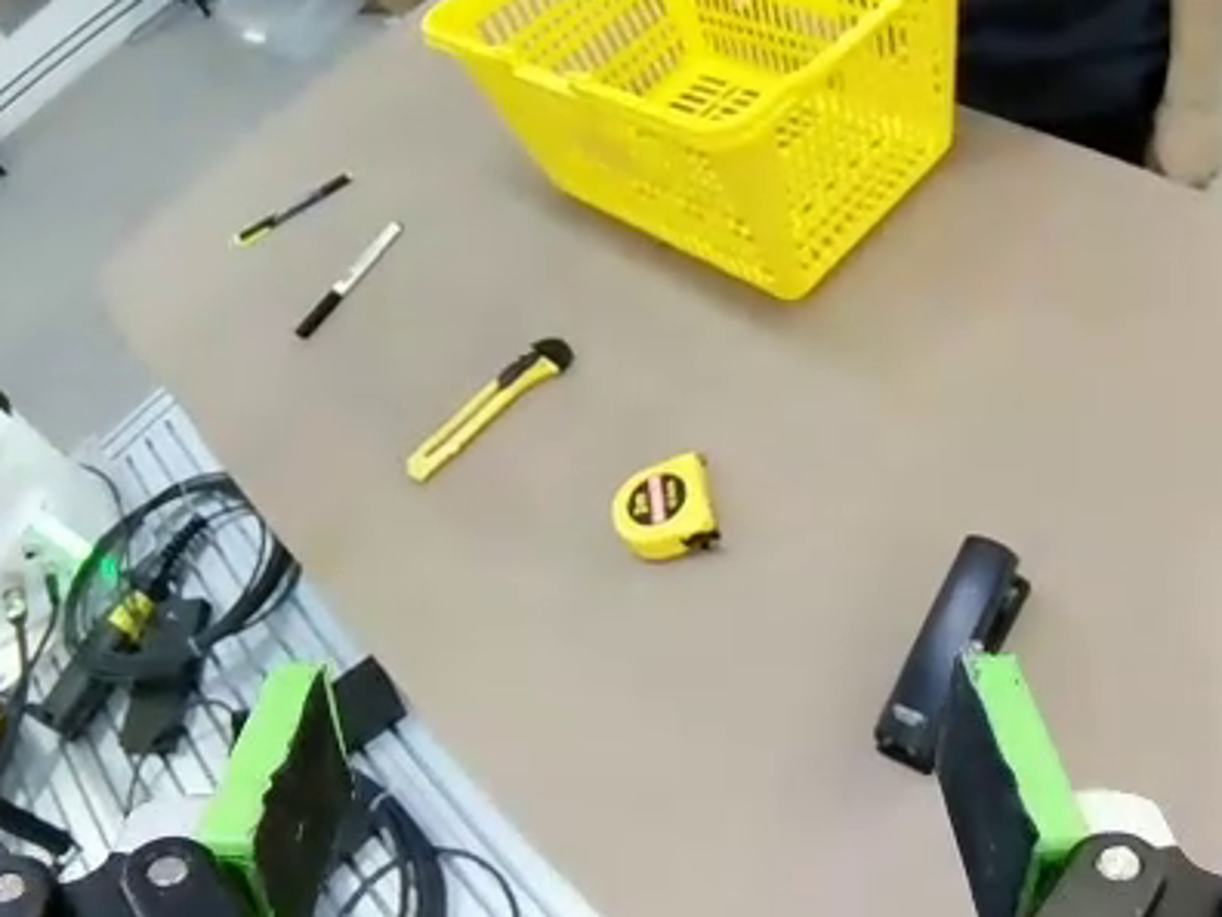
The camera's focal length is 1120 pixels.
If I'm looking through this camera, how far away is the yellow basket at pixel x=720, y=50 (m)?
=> 0.961 metres
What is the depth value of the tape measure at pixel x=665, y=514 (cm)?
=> 65.9 centimetres
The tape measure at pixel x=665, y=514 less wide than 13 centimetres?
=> yes
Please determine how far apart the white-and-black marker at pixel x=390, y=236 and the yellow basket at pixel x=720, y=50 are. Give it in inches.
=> 13.2 inches
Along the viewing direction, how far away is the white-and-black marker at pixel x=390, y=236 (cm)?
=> 98.3 centimetres
